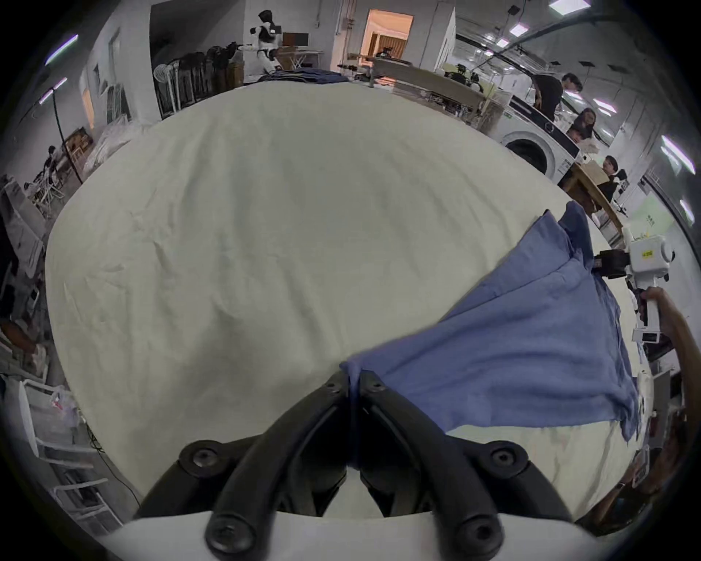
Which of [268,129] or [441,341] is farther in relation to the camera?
[268,129]

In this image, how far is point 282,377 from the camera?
10.9 cm

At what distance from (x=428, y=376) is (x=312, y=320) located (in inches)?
3.68

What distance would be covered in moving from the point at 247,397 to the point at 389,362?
9.4 centimetres

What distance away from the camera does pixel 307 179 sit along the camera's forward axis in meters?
0.189

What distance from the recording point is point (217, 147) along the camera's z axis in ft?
0.678

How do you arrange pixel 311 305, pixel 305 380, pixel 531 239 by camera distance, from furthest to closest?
1. pixel 531 239
2. pixel 311 305
3. pixel 305 380

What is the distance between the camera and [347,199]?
18.2cm

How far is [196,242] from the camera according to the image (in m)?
0.138

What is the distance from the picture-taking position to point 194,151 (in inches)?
7.80

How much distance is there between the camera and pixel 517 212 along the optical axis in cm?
24.9

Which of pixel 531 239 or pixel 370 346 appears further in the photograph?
pixel 531 239

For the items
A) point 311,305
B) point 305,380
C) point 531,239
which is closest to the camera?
point 305,380

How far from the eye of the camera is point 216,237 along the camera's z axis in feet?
0.468

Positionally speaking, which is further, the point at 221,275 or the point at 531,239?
the point at 531,239

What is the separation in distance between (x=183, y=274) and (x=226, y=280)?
0.041 meters

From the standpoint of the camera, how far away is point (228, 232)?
0.146 m

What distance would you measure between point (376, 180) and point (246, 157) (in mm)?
155

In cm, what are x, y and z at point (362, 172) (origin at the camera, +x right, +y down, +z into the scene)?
(1.3, -11.9, 20.9)

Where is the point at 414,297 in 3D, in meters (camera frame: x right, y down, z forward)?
(0.046, 0.012, 0.145)

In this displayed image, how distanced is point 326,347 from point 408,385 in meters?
0.066

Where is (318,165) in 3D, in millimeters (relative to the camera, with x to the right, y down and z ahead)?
(-35, -127, 204)

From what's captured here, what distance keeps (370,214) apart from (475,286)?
4.45 inches
